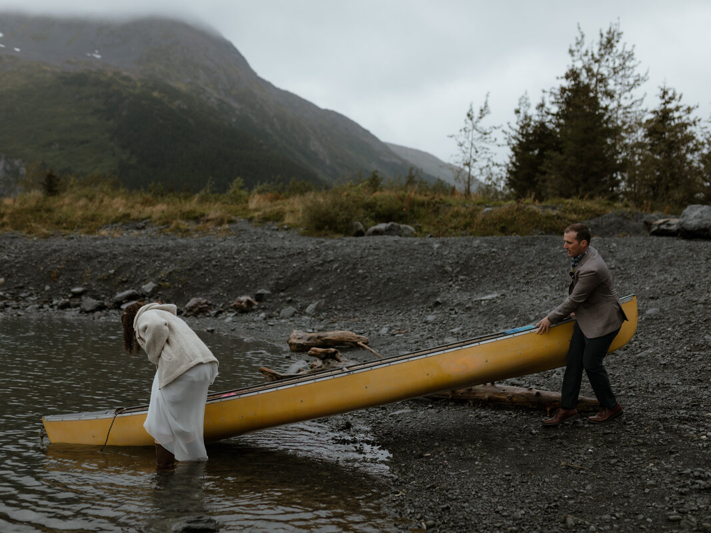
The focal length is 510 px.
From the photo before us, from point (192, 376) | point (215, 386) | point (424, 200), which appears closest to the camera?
point (192, 376)

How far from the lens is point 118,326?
12.5 meters

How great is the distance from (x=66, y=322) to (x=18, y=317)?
1393 mm

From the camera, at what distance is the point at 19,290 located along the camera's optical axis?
1485 centimetres

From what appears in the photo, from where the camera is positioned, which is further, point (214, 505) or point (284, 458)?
point (284, 458)

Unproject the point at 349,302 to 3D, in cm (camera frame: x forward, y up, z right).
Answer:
(1300, -90, -15)

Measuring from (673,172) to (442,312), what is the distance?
17.1m

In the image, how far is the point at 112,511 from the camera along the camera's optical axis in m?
3.97

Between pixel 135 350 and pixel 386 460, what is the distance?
2.78 m

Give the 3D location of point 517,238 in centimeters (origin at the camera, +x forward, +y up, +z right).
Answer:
(1463, 78, 455)

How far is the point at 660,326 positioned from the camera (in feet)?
26.1

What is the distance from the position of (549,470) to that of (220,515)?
280 centimetres

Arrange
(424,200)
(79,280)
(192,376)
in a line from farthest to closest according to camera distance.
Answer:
(424,200) → (79,280) → (192,376)

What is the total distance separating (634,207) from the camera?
58.0 ft

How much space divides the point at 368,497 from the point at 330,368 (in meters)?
1.79

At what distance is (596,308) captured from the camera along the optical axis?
5135 mm

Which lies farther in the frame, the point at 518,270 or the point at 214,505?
the point at 518,270

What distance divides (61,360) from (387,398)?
6.57m

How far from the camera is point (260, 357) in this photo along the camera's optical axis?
973 centimetres

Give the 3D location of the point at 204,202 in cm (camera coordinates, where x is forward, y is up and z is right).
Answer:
(2239, 279, -663)

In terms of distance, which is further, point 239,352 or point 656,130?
point 656,130

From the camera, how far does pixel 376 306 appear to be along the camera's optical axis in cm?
1268

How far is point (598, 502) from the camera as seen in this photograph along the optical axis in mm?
3940
